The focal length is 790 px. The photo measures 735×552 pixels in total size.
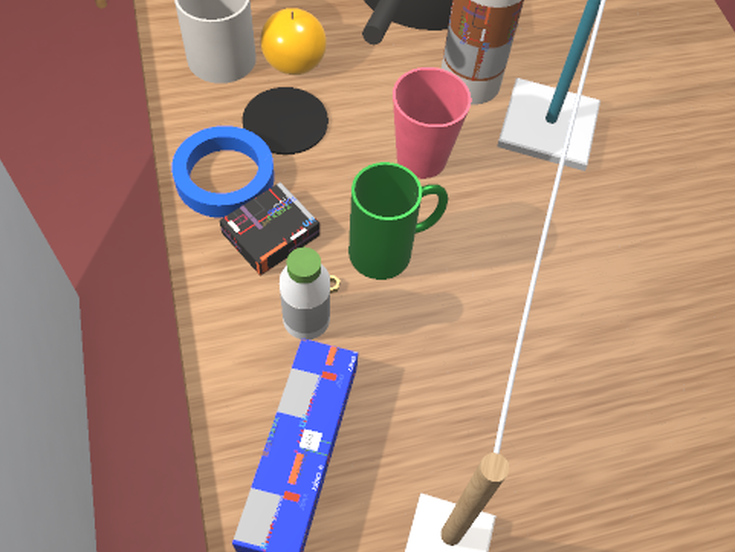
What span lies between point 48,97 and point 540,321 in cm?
165.5

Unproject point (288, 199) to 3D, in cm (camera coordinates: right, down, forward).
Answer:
(-8.3, -8.0, 83.3)

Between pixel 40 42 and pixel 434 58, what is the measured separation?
1529mm

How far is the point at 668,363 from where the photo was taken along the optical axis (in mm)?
788

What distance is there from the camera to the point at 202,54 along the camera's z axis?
35.59 inches

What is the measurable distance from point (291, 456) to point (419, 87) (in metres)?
0.412

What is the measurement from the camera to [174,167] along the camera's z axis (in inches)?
33.44

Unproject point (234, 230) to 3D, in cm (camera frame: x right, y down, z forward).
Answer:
(-13.5, -4.7, 81.2)

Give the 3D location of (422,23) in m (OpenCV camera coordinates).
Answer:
(0.070, -0.320, 0.994)

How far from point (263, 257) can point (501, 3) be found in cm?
36.0

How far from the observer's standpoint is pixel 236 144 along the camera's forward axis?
882mm

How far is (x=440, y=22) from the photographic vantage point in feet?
3.256

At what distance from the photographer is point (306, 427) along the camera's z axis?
699mm

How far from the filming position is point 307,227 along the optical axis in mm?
817

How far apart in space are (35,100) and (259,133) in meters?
1.363

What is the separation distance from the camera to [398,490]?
0.715 m

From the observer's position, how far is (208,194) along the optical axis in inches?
32.84

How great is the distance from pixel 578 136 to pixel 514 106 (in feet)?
0.276
